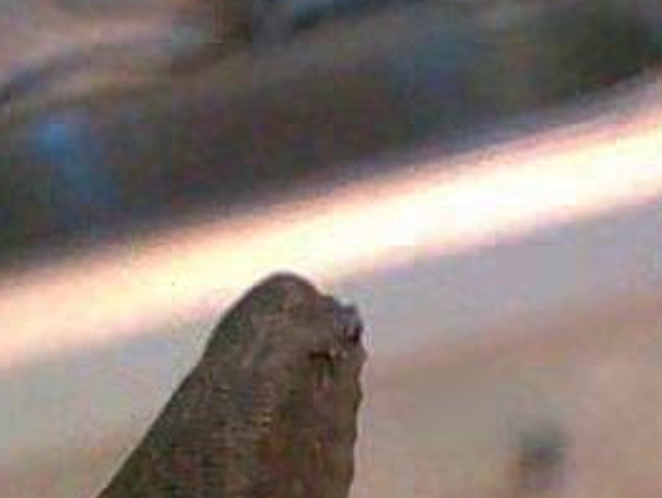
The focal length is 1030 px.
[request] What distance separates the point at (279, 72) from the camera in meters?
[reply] 0.74 m.
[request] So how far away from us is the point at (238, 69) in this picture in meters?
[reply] 0.76 m.
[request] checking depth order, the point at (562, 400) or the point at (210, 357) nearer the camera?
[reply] The point at (210, 357).
